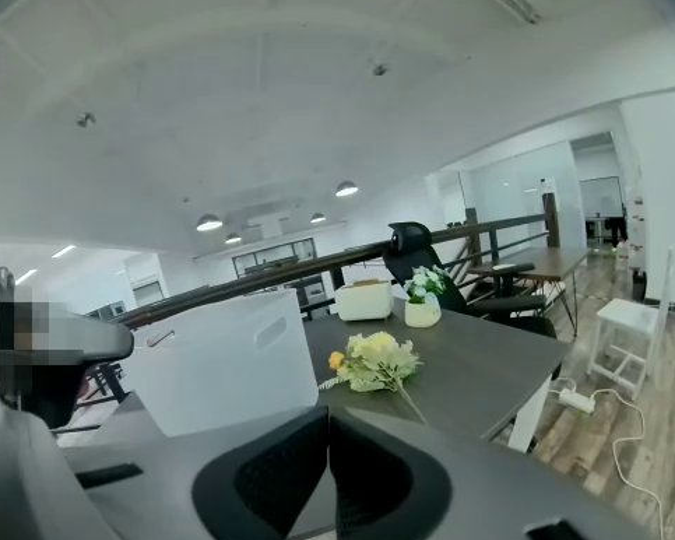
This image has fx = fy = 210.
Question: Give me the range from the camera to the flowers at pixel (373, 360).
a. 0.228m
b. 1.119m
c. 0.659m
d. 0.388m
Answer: d. 0.388m

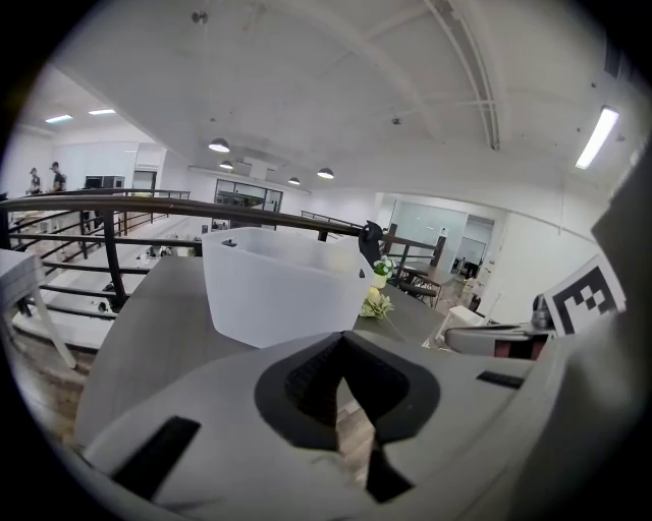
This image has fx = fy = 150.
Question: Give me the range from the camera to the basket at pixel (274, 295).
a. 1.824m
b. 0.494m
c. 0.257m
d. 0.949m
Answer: c. 0.257m

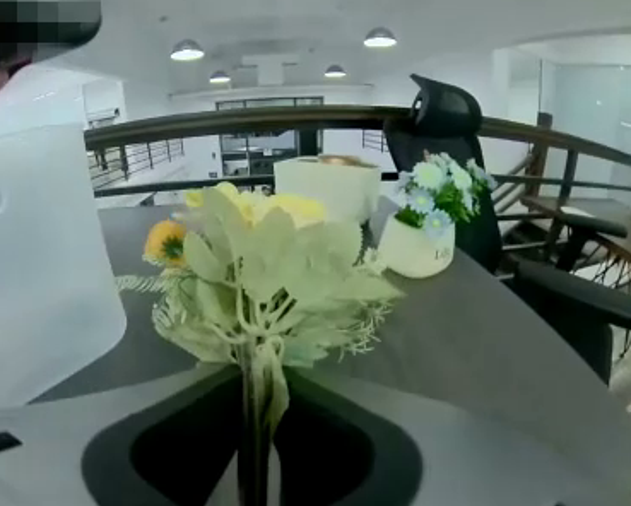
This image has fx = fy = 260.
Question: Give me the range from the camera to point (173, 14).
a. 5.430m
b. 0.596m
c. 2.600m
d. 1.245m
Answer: c. 2.600m

